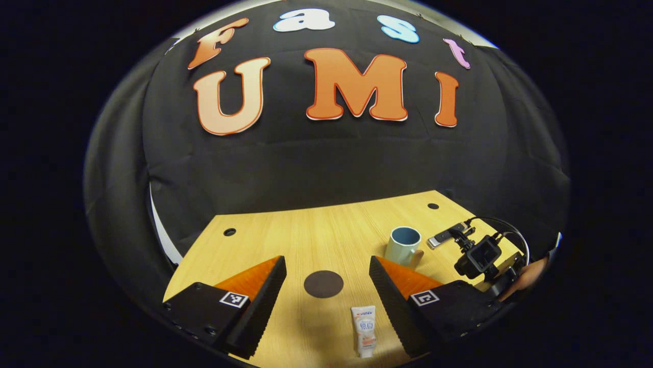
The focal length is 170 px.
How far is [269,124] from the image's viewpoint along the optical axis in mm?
506

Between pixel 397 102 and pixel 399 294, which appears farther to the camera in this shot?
pixel 397 102

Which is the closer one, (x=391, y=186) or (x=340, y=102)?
(x=340, y=102)

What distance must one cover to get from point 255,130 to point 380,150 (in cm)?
47.5

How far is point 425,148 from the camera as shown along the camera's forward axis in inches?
24.05

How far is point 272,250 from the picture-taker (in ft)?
1.57

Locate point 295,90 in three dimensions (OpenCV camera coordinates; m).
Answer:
(-0.103, -0.368, 0.457)

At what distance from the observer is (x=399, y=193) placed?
0.73 metres

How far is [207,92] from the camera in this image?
38.9 cm

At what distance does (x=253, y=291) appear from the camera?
7.5cm

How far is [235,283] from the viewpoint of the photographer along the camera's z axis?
0.263 feet

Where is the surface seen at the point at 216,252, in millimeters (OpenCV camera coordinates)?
(-391, 266, 439)

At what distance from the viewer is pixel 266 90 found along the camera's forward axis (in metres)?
0.44

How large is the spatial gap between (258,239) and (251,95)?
1.909 ft

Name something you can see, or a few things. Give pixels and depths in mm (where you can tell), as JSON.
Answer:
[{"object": "cup", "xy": [403, 245]}, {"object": "coaster", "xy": [323, 283], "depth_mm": 344}]

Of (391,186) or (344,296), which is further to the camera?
(391,186)

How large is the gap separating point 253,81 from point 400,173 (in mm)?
723

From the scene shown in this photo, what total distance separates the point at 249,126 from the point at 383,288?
60.1cm
